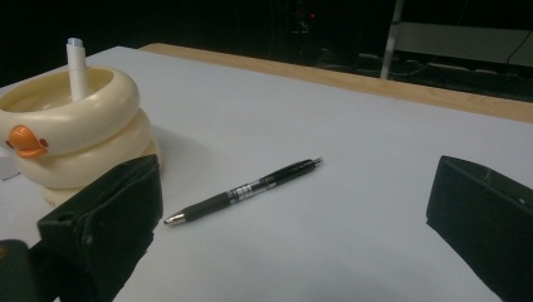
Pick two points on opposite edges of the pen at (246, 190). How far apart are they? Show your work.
Physical size ≈ 14.8 cm
Edge pixels: (166, 223), (322, 160)
Apparent size = √((322 − 166)² + (223 − 160)²) = 168 px
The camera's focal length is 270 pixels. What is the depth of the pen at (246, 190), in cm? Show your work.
Depth = focal length × physical size / apparent size = 270 × 14.8 / 168 = 23.8 cm
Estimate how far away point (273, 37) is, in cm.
156.5
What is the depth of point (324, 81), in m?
0.454
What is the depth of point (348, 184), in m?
0.243
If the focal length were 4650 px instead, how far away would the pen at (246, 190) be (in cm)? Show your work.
Depth = focal length × physical size / apparent size = 4650 × 14.8 / 168 = 409.6 cm
